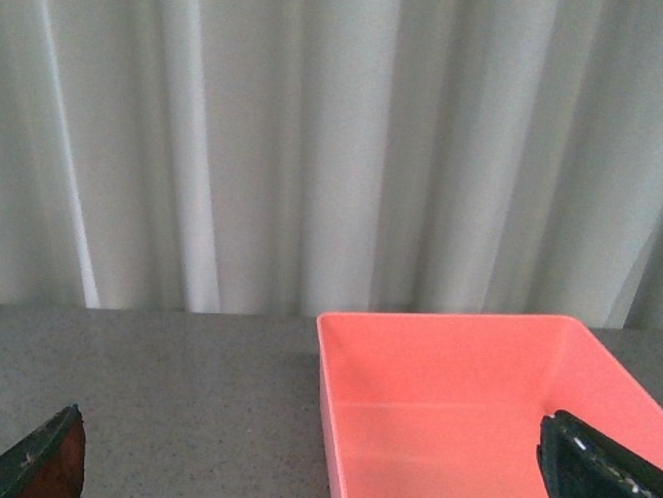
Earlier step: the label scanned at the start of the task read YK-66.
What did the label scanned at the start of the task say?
The label scanned at the start read YK-66.
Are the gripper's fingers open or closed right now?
Open
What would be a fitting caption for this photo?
An empty coral-red bin sits on a speckled grey surface in front of a pale curtain.
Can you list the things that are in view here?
Red plastic bin, grey surface, pale curtain, gripper fingers
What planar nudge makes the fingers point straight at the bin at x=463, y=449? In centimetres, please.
17.7 centimetres right and 29.3 centimetres down in the gripper frame.
